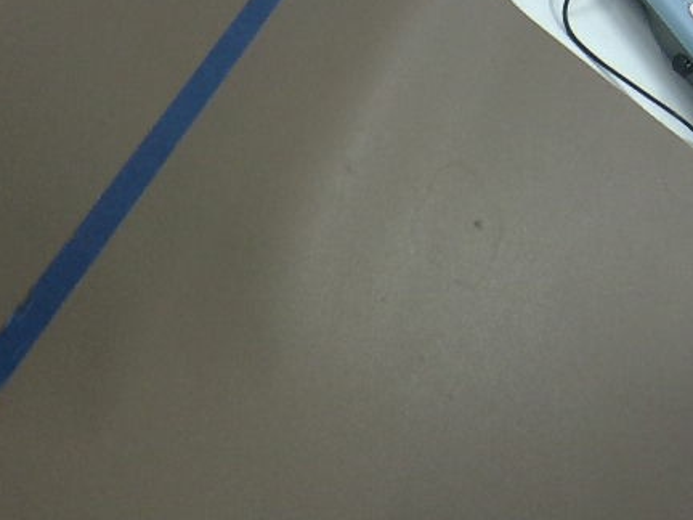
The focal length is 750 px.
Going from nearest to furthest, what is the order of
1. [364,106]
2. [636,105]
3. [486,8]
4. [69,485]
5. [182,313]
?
[69,485] → [182,313] → [364,106] → [486,8] → [636,105]

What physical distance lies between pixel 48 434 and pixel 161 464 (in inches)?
1.33

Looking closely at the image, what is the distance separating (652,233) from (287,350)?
0.192 meters

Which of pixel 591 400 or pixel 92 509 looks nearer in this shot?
pixel 92 509

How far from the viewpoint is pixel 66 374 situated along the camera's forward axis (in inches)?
8.65

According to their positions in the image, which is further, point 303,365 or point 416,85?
point 416,85

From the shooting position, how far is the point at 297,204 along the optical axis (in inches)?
10.64

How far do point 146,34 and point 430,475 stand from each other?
18.6 centimetres

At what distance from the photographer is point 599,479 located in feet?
0.970

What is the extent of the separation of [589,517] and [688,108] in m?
0.386

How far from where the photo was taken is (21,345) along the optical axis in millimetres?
217

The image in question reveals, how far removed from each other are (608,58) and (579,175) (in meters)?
0.246

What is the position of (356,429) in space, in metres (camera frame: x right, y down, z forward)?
(0.003, 0.057, 0.257)

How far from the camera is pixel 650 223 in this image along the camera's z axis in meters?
0.350

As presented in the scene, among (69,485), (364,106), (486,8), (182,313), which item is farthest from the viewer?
(486,8)

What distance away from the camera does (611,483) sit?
298 mm

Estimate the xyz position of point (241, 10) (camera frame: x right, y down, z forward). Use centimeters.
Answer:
(-4.1, -9.7, 28.4)

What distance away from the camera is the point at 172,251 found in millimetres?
244

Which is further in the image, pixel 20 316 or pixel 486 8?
pixel 486 8

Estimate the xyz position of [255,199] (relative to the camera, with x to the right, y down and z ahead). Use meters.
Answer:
(-0.032, -0.021, 0.263)

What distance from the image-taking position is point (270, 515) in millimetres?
236

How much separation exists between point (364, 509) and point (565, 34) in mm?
400

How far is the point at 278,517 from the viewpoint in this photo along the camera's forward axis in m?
0.237
